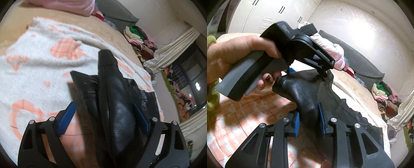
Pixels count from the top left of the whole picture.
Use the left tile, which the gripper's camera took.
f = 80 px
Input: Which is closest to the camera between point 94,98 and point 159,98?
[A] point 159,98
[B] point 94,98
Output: [B] point 94,98
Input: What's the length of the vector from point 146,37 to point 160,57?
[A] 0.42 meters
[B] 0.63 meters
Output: [B] 0.63 meters
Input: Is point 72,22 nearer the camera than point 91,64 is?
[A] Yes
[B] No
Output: [B] No
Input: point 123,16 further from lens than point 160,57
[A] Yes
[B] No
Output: [B] No
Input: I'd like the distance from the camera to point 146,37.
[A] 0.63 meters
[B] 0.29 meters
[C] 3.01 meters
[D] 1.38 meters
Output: [D] 1.38 meters
